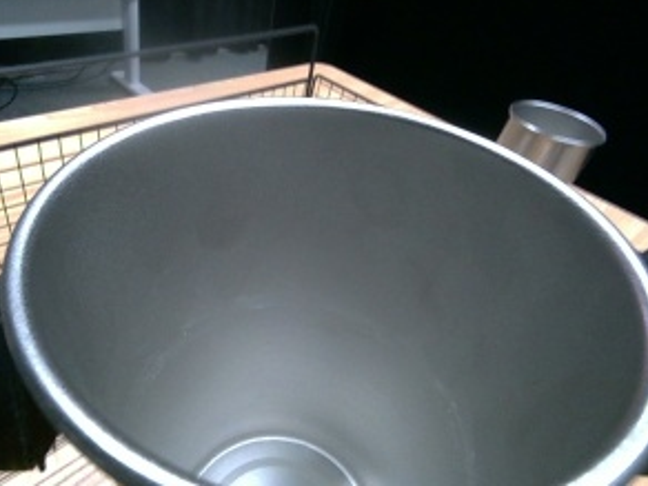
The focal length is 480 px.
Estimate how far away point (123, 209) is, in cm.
8.1
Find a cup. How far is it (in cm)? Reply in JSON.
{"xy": [555, 140], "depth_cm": 37.7}
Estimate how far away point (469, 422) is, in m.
0.088
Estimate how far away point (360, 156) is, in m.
0.096
